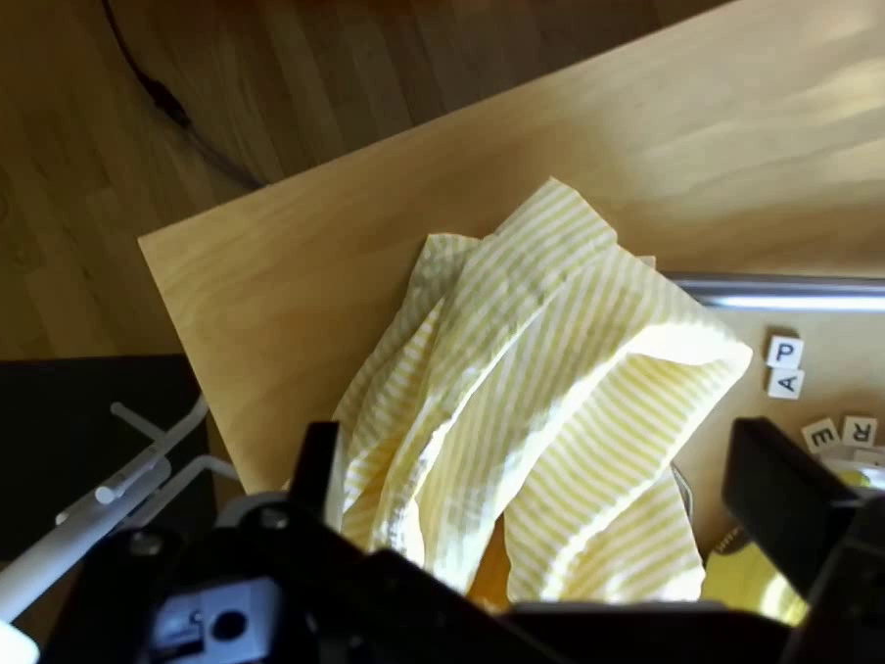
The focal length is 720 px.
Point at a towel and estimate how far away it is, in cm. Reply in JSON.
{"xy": [544, 375], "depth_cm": 36.2}
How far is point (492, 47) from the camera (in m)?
1.121
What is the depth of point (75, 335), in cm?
130.1
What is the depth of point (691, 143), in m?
0.416
